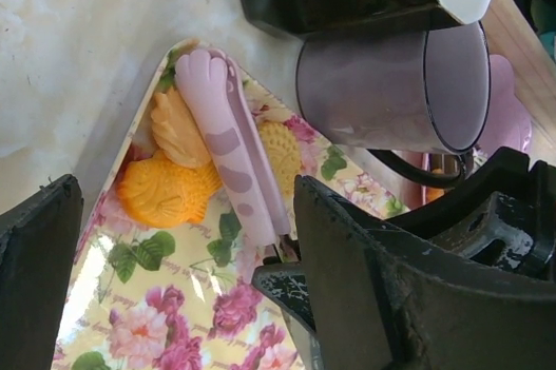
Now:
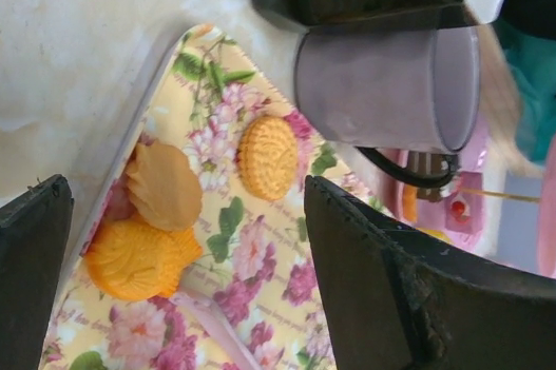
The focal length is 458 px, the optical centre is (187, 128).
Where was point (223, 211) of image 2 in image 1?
[223, 217]
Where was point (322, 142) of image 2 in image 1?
[328, 145]
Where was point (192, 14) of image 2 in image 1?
[180, 32]
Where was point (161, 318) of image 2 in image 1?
[163, 321]
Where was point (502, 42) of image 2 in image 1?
[545, 24]
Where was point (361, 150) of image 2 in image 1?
[372, 151]
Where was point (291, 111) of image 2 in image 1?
[291, 116]
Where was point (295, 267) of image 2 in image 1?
hidden
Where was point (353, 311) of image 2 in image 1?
on the gripper
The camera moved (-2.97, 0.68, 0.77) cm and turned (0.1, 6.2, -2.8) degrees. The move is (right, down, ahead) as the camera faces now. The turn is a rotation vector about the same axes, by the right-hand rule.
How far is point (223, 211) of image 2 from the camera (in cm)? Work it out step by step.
Same point in image 1: (223, 217)
Lens distortion: small
Corrected for the turn = (223, 217) rotated by (-0.1, -6.2, 2.8) degrees = (169, 218)
Parallax in x = 169 − 223 = -54 px
Pixels from centre = 169 − 187 = -18 px
Depth = (focal length × move right − pixels from centre × move ahead) ÷ parallax = (458 × (-2.97) − (-18) × 0.77) ÷ (-54) = (-1360.26 − (-13.86)) ÷ (-54) = -1346.4 ÷ (-54) = 24.9 cm
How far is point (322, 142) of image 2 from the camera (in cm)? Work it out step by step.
Same point in image 1: (328, 145)
Lens distortion: small
Corrected for the turn = (328, 145) rotated by (-0.1, -6.2, 2.8) degrees = (274, 151)
Parallax in x = 274 − 322 = -48 px
Pixels from centre = 274 − 187 = 87 px
Depth = (focal length × move right − pixels from centre × move ahead) ÷ parallax = (458 × (-2.97) − 87 × 0.77) ÷ (-48) = (-1360.26 − 66.99) ÷ (-48) = -1427.25 ÷ (-48) = 29.7 cm
